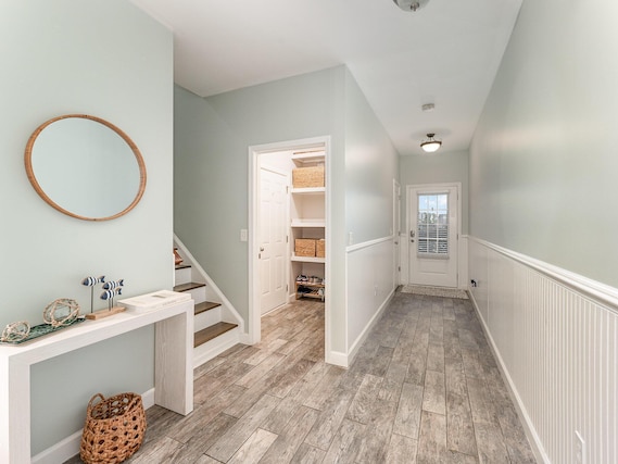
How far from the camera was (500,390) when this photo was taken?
216 centimetres

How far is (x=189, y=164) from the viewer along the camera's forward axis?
328 cm

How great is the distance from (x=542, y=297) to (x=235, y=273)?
2.52m

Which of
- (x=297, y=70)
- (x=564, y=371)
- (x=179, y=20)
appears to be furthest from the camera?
(x=297, y=70)

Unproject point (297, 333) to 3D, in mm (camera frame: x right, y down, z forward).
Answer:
(-135, 1152, 3322)

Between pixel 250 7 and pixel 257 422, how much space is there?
262cm

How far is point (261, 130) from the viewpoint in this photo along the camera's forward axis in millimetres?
2866

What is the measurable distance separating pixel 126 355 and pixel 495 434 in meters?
2.29

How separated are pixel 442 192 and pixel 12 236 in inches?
232

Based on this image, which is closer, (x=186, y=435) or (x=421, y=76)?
(x=186, y=435)

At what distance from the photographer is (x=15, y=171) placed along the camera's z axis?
1334 millimetres

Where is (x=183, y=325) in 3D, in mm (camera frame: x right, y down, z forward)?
(-810, 602, 1887)

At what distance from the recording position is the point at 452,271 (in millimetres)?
5584

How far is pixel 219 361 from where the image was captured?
8.69 ft

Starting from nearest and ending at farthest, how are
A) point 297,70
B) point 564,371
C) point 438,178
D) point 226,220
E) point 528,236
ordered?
point 564,371 < point 528,236 < point 297,70 < point 226,220 < point 438,178

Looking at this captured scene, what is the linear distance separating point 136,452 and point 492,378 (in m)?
2.52

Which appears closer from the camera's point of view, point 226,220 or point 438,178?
point 226,220

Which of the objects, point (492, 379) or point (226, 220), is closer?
point (492, 379)

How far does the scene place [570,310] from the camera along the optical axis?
45.5 inches

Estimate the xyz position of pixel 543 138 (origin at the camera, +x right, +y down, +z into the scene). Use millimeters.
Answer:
(1168, -464, 1436)

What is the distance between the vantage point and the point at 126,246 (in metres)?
1.79

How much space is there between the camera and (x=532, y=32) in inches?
63.4

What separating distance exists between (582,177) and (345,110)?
1828 millimetres
